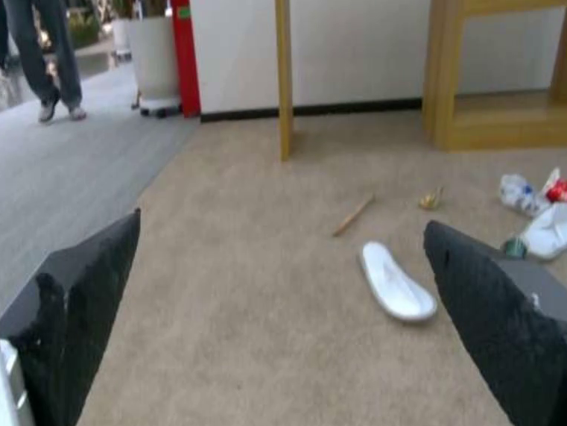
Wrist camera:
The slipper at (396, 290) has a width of 9.2cm.
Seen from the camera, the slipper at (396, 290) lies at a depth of 79.8cm.
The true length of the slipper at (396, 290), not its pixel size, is 22.6cm.
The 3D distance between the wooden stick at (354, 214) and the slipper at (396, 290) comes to 34.5cm.
